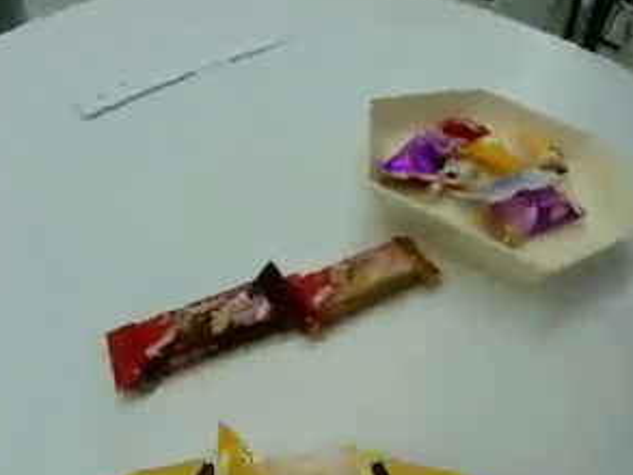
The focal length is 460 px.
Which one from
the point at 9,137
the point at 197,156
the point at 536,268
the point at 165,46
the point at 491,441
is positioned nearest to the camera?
the point at 491,441

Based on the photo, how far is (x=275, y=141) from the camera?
1.164 feet

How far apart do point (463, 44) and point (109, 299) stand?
56.8 cm

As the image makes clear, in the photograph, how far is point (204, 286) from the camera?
0.242 metres

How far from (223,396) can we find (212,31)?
21.29 inches

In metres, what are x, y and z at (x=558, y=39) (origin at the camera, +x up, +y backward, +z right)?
(0.363, -0.690, 0.441)

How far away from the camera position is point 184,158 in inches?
13.24

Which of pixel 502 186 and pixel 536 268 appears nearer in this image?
pixel 536 268

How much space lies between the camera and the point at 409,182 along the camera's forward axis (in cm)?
30.9

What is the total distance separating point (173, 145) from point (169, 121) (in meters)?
0.044

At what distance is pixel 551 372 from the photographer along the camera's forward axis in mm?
205

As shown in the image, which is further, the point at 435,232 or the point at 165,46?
the point at 165,46

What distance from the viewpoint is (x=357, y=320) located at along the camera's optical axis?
0.750 feet

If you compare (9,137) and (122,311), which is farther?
(9,137)

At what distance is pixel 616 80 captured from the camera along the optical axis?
0.569 meters

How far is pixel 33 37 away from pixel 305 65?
550 mm

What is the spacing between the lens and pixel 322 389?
7.82 inches

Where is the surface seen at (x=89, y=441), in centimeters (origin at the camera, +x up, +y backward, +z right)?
(-9.1, -17.1, -10.1)

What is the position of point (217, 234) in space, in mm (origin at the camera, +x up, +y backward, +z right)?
(2, -274, -60)

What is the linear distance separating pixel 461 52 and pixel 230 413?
536 millimetres

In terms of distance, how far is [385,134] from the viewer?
343 millimetres

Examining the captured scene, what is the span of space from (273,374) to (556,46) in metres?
0.732

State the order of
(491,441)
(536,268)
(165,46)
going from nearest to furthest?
(491,441) → (536,268) → (165,46)
